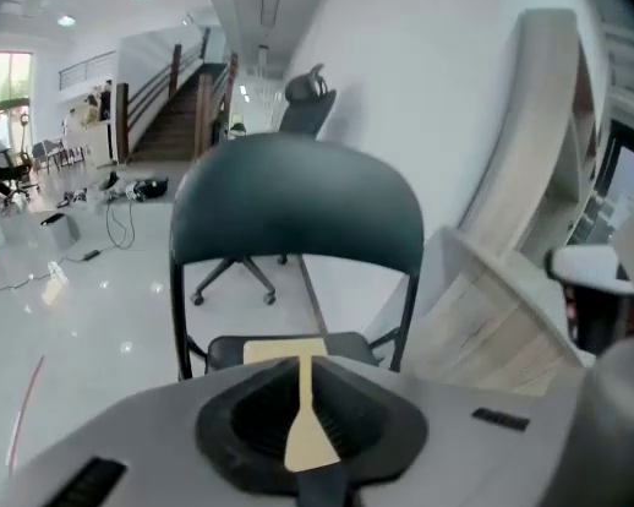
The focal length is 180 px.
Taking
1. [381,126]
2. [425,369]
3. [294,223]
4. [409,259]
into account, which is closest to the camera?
[294,223]

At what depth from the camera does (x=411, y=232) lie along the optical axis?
0.323 m

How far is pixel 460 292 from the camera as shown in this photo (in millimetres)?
374

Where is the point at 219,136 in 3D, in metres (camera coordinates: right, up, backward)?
(-1.839, 2.312, -3.004)

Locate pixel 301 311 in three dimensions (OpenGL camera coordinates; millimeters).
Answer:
(-80, -312, -951)

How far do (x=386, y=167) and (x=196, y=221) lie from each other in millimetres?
305

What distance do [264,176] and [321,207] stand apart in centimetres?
9.0

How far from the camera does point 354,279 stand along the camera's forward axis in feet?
2.153

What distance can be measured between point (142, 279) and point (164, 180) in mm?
805

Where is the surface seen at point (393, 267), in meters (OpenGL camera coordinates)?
(0.143, -0.025, -0.333)

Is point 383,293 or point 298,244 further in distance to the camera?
point 383,293

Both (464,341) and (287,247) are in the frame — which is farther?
(464,341)

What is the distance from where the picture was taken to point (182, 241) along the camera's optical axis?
0.676 ft

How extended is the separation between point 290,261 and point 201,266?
59.0cm

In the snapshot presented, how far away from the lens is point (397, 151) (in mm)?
479

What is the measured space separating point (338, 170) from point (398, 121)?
0.390 meters

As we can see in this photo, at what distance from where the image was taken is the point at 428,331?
17.39 inches

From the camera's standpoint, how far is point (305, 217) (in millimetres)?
262

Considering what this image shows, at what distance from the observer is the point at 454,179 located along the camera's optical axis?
0.329m

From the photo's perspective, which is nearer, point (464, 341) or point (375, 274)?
point (464, 341)

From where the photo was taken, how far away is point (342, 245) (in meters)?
0.297

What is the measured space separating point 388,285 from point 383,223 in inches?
9.74

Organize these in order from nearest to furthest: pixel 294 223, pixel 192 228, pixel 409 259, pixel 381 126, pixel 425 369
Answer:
pixel 192 228, pixel 294 223, pixel 409 259, pixel 425 369, pixel 381 126
